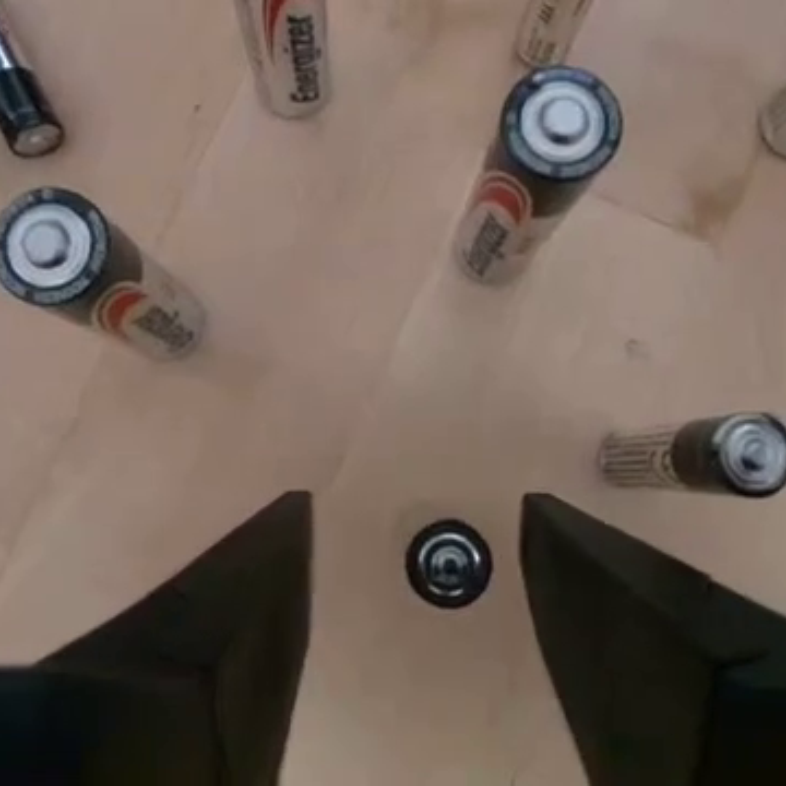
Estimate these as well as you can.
The dark battery at (557, 140) — left of the gripper or not?
[A] No
[B] Yes
A
Figure out whether the silver battery at (725, 455) lies left or right of the hand.
[A] left
[B] right
B
In the gripper's own coordinates, how far up or down is the dark battery at (557, 140) from its approach axis?
[A] up by 2 in
[B] down by 2 in
A
